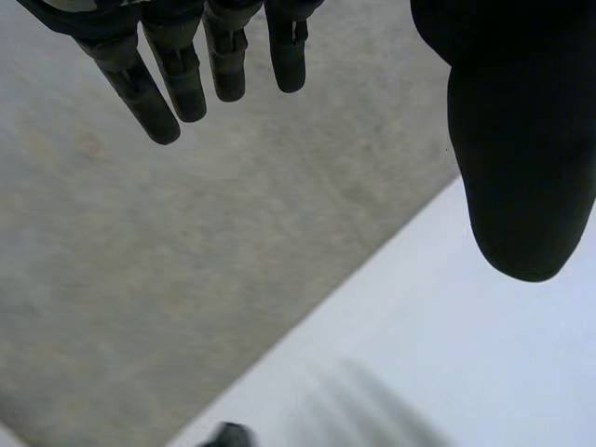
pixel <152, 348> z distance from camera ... 21.4 inches.
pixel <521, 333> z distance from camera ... 13.1 inches.
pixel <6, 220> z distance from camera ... 19.2 inches.
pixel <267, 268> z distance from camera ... 23.2 inches.
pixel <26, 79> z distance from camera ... 19.3 inches.
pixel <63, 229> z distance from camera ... 19.9 inches.
